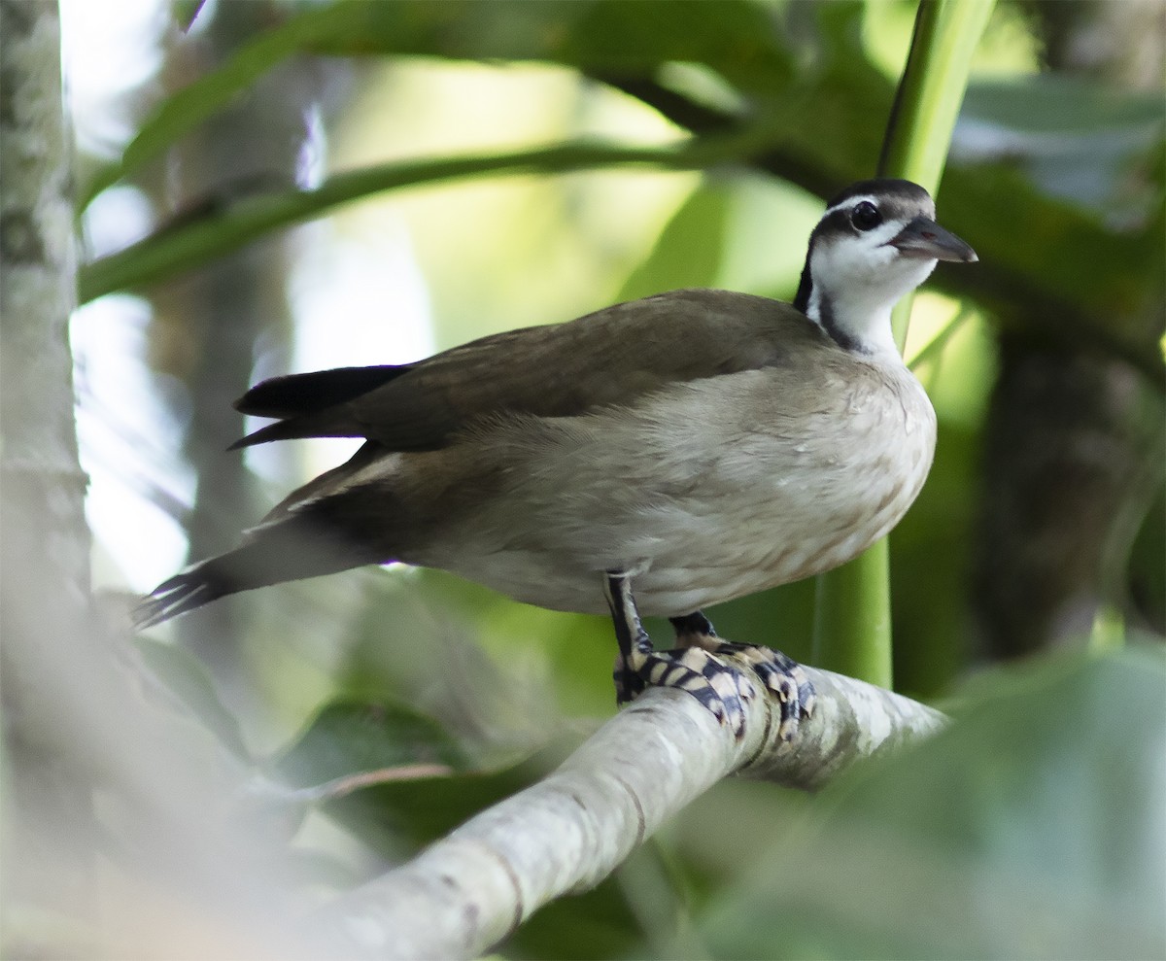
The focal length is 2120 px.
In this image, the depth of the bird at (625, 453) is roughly 64.5 centimeters.
